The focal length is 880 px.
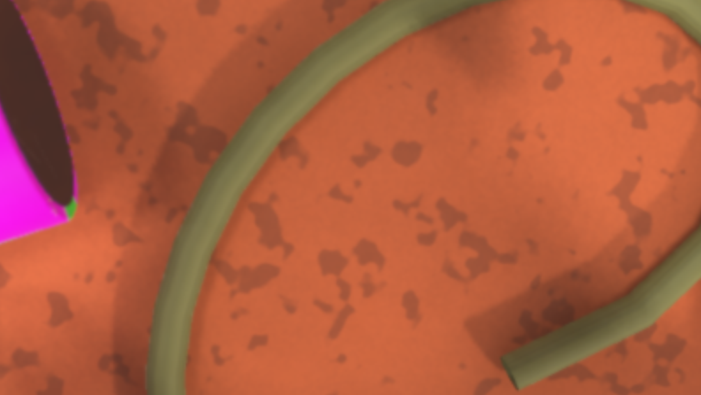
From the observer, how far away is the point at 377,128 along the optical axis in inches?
5.00

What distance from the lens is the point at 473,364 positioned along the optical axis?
0.450ft

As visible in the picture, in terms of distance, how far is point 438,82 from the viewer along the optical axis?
0.127 m

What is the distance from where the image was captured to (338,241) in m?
0.129

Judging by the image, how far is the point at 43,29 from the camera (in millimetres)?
116

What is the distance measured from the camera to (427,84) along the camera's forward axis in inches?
4.99

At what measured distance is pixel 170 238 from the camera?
12.5 centimetres

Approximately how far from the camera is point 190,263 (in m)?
0.121

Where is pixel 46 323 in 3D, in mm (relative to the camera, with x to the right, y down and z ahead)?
(-44, 18, 125)

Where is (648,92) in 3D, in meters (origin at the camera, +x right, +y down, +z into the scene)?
(0.044, -0.016, 0.133)

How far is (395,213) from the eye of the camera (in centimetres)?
13.0

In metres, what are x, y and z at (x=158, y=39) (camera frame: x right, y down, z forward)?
(-0.026, -0.022, 0.119)
